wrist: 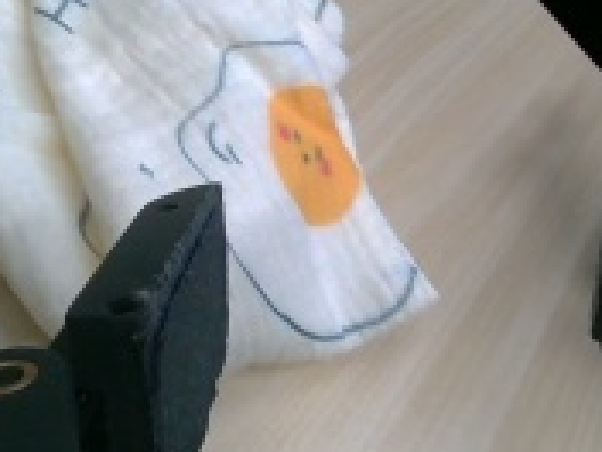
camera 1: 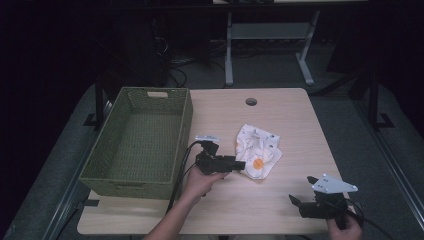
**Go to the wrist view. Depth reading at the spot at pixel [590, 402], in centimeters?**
24.9

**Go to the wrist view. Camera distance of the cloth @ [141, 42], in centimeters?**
17.7

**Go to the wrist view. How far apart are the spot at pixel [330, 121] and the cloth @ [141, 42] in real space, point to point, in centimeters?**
5.3

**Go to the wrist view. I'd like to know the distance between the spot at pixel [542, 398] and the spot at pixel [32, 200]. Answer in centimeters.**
16.7

